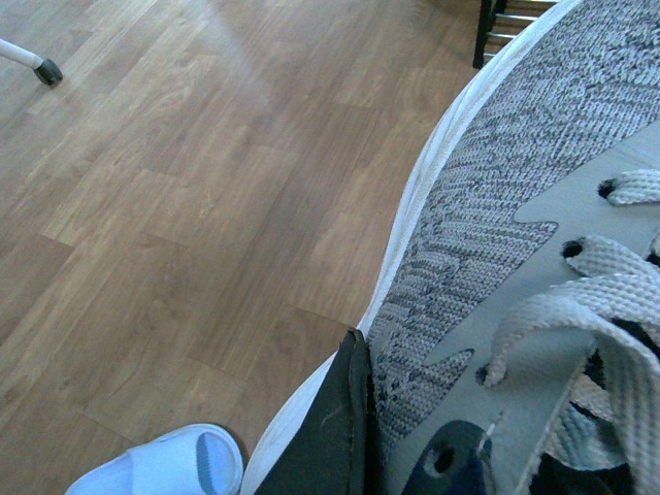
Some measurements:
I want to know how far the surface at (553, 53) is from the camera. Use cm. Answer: 10.6cm
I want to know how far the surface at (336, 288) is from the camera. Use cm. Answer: 57.8cm
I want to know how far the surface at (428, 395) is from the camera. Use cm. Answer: 7.0cm
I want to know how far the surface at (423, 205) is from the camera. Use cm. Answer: 11.4cm
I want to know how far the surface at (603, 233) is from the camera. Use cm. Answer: 6.8cm
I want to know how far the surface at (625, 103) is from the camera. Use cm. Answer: 8.3cm
